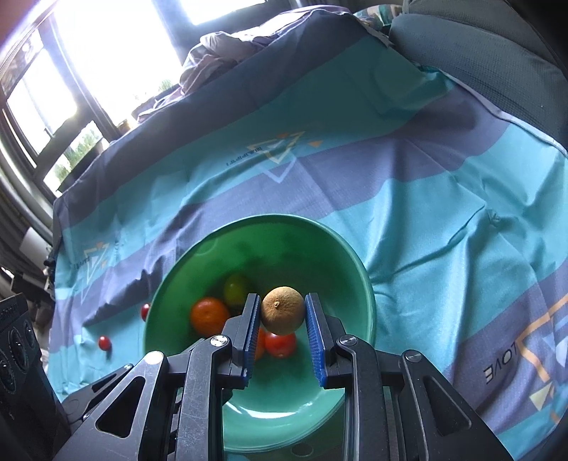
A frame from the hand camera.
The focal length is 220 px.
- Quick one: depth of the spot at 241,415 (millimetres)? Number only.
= 158
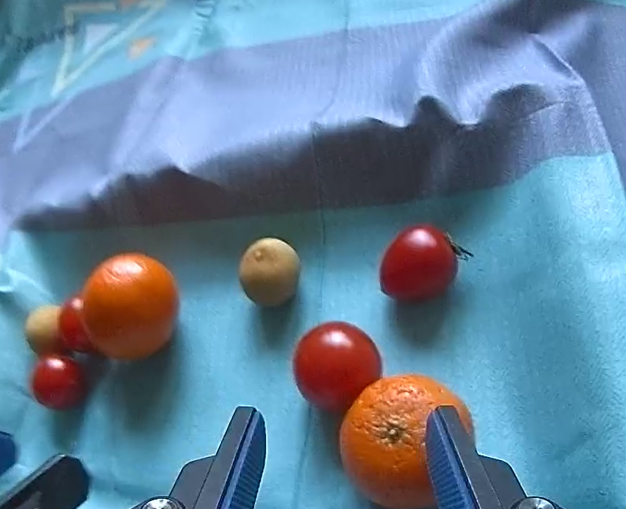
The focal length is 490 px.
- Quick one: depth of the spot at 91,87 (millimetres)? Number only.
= 355
